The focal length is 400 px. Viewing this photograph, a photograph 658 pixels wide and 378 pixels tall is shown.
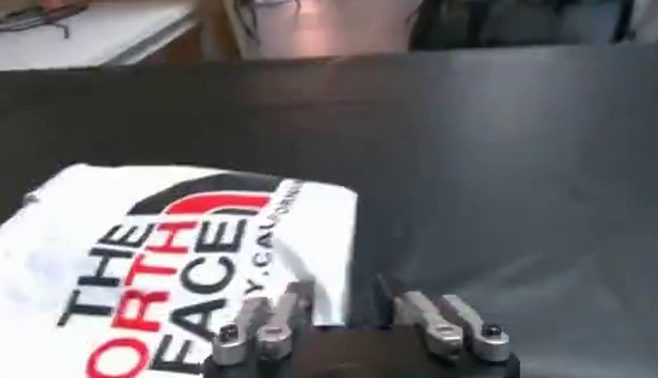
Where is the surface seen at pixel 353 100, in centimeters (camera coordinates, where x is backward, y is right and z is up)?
(-48.0, 3.0, 10.7)

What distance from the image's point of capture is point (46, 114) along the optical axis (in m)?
0.593

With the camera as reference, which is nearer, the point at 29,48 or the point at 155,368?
the point at 155,368

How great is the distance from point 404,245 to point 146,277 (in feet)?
0.591

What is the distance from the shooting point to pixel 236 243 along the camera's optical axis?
0.280m

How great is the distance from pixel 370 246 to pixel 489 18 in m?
1.439

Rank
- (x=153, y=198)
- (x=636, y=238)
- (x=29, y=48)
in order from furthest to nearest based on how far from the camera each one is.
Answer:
(x=29, y=48) > (x=153, y=198) > (x=636, y=238)

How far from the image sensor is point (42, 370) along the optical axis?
0.225 metres

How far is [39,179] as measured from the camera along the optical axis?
440 millimetres

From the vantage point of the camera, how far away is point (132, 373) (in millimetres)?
216

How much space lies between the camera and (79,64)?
2.654 ft

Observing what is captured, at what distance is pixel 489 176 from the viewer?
33.4 cm

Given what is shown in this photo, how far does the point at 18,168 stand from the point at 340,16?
3.679m

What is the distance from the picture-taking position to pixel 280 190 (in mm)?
324

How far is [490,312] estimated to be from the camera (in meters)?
0.234

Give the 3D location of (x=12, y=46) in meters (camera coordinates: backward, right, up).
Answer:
(-1.038, -0.841, 0.379)

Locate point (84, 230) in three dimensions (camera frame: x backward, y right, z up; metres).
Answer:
(-0.306, -0.192, -0.032)

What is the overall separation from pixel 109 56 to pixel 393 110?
72.2cm

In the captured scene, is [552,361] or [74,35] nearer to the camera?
[552,361]

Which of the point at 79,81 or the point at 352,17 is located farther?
the point at 352,17

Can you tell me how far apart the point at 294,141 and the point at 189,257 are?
19.0 centimetres

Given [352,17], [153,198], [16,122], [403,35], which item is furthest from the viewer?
[352,17]

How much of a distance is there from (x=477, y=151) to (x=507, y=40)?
50.74 inches
